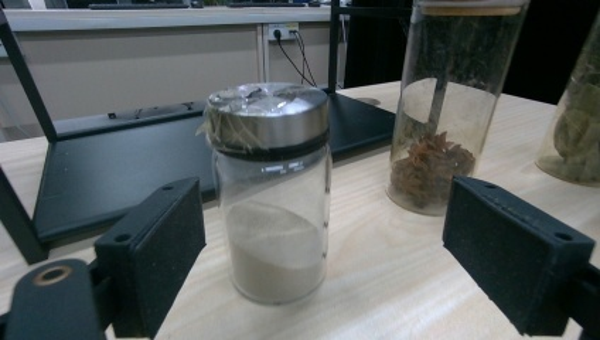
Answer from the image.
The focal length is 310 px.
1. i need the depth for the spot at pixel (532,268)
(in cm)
6.5
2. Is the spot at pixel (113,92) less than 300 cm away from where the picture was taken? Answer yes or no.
Yes.
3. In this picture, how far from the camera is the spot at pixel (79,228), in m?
0.201
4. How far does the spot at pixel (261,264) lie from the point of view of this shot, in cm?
15.1
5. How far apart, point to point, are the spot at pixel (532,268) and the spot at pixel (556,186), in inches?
11.0
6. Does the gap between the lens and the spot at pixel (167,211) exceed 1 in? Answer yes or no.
Yes.
